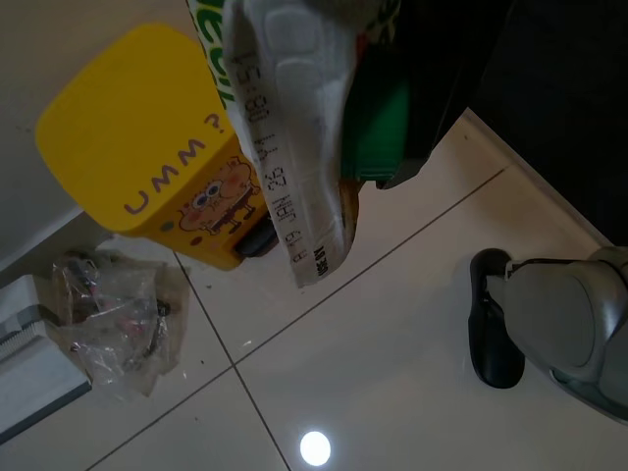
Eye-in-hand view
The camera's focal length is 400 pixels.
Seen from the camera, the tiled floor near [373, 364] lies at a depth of 24.5 in.
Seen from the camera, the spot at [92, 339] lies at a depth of 24.8 in.
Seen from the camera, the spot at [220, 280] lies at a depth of 26.7 in.
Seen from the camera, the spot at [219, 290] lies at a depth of 26.6 in.
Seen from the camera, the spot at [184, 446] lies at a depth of 24.7 in.
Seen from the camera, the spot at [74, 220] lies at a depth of 26.0 in.
